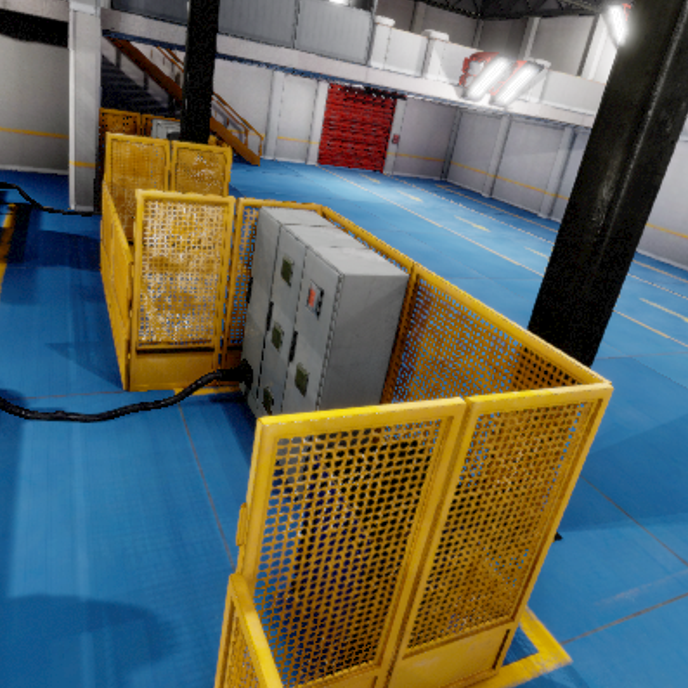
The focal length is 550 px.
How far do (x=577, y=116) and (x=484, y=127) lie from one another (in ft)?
34.4

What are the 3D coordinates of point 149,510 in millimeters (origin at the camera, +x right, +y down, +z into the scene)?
(-1612, 1363, 4680)

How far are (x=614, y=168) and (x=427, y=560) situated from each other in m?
2.93

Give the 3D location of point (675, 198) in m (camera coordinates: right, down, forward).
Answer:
(11.37, -5.06, 18.82)

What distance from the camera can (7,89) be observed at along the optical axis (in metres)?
13.9

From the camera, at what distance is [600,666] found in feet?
13.5

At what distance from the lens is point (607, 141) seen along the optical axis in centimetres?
389

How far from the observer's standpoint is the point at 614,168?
12.7 feet

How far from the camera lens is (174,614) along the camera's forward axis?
12.7ft

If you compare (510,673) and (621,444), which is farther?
(621,444)

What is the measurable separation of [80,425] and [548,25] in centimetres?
2585

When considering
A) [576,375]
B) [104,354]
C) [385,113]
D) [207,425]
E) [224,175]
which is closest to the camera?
[576,375]

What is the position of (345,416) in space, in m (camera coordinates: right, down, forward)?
(0.01, 0.29, 2.25)

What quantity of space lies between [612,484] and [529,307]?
19.6 ft

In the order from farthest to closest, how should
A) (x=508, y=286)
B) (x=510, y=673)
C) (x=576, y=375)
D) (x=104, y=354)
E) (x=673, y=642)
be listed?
(x=508, y=286) → (x=104, y=354) → (x=673, y=642) → (x=510, y=673) → (x=576, y=375)

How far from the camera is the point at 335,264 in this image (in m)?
4.33

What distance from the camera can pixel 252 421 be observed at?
6.09m

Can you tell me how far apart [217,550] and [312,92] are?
24.7m

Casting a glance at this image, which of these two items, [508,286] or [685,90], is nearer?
[685,90]

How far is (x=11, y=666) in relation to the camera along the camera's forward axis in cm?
339

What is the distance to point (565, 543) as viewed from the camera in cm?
523

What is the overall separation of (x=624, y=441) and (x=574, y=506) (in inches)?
76.5

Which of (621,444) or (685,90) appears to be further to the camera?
(621,444)
